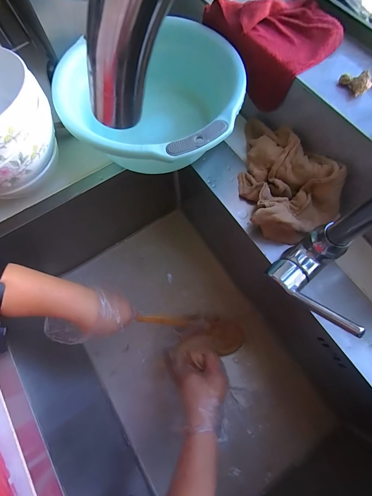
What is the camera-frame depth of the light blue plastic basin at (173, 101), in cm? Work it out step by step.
Edge pixels: (51, 94), (246, 94)
Physical size parallel to the image plane ~ 29.8 cm
Size in the image = 246 - 51 = 195 px
Focal length ~ 250 px
Distance = focal length * physical size / size in the image = 250 * 29.8 / 195 = 38.2 cm
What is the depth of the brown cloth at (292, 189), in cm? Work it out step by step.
Edge pixels: (287, 127), (287, 244)
Physical size parallel to the image plane ~ 16.8 cm
Size in the image = 244 - 127 = 117 px
Distance = focal length * physical size / size in the image = 250 * 16.8 / 117 = 35.9 cm
